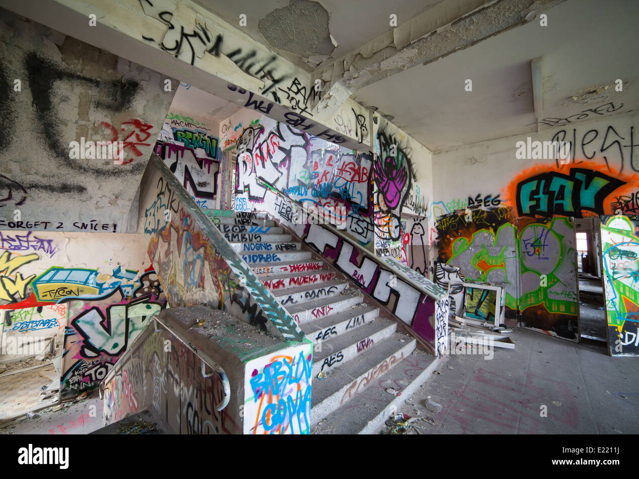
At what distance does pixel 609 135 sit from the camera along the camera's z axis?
16.0 ft

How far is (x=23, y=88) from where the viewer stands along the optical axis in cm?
270

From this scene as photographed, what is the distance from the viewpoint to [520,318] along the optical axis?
5877 mm

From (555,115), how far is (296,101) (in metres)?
4.94

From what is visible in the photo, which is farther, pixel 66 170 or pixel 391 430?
pixel 66 170

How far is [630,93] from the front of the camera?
13.5ft

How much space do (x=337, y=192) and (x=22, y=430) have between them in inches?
298

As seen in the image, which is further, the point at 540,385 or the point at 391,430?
the point at 540,385

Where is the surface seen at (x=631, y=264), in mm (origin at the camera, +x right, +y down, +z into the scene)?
(5584, 450, 4665)

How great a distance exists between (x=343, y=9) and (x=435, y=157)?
539 centimetres

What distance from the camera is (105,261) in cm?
519

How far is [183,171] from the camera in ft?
26.8

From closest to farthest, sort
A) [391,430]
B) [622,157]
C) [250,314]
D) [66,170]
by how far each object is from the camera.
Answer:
[250,314] < [391,430] < [66,170] < [622,157]

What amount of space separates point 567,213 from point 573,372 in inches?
124

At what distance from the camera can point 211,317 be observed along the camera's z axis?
243cm

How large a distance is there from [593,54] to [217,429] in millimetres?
5607

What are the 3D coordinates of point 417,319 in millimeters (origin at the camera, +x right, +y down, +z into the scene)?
(1625, 1329, 4300)

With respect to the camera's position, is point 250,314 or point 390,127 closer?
point 250,314

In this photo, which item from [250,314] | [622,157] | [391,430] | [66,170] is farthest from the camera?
[622,157]

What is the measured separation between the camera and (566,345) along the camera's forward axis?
502cm

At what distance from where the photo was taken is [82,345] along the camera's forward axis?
17.0ft

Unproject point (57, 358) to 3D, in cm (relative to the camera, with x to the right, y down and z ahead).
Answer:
(-790, 360, 780)

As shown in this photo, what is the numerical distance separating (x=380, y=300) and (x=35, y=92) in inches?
207
